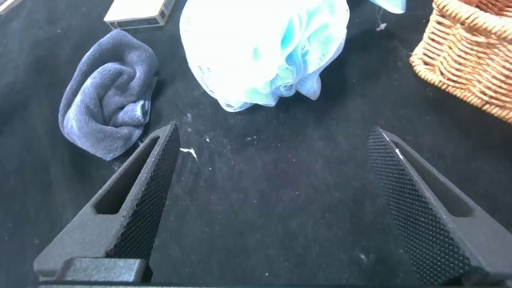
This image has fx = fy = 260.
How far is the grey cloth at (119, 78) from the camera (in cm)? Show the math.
True size ≈ 12.6 cm
Opposite edges: (85, 149), (139, 40)
Size in pixels = sqrt((139 - 85)^2 + (149 - 40)^2) = 122 px
Distance = focal length * true size / size in pixels = 260 * 12.6 / 122 = 26.9 cm
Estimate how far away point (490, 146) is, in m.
0.179
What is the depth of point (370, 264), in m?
0.170
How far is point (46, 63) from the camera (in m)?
0.396
